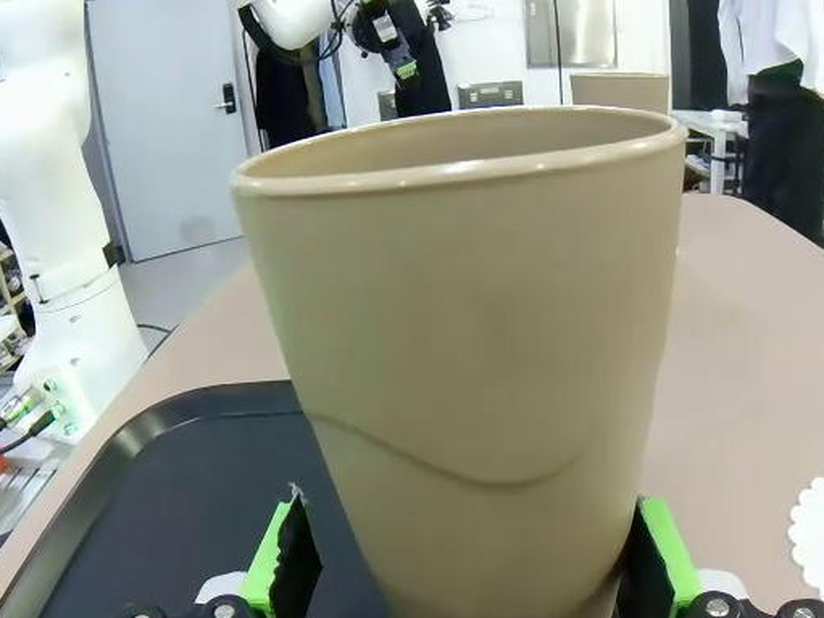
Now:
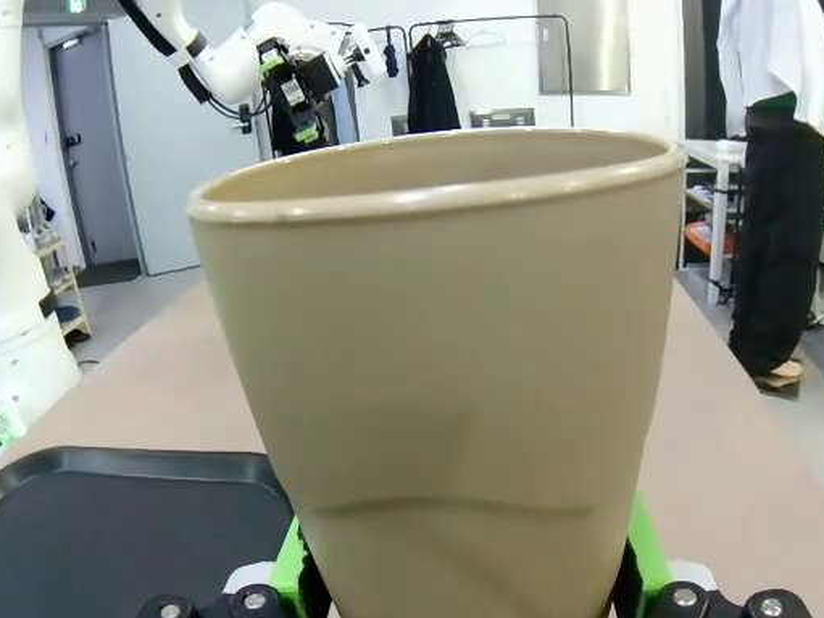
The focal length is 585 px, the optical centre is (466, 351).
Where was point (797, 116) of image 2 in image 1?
[803, 84]
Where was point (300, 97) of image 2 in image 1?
[393, 33]
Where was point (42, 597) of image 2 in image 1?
hidden
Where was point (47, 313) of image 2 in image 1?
[110, 263]
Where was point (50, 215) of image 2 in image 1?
hidden
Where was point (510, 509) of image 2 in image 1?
moved
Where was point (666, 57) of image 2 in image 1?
[652, 30]
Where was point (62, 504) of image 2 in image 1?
[240, 450]
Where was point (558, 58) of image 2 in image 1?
[545, 32]
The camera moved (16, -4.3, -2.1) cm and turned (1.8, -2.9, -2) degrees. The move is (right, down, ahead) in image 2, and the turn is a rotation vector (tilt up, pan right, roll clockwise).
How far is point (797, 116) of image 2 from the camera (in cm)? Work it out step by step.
In image 1: (803, 84)
Lens distortion: too large to triangulate
Depth ~ 149.2 cm
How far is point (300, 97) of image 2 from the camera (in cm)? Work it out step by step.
In image 1: (393, 33)
Lens distortion: too large to triangulate
Depth ~ 64.2 cm
